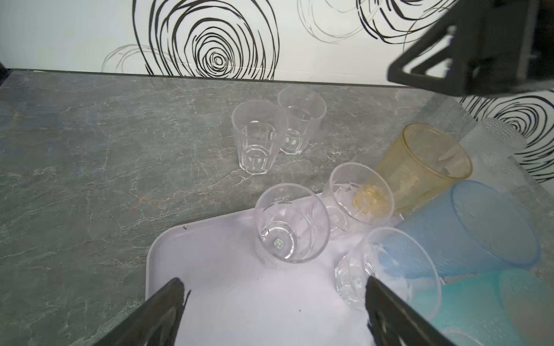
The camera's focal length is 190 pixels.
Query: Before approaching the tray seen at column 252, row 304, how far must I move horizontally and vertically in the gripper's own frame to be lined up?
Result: left 2.6 centimeters / down 15.0 centimeters
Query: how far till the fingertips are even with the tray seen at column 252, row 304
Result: around 8.5 centimeters
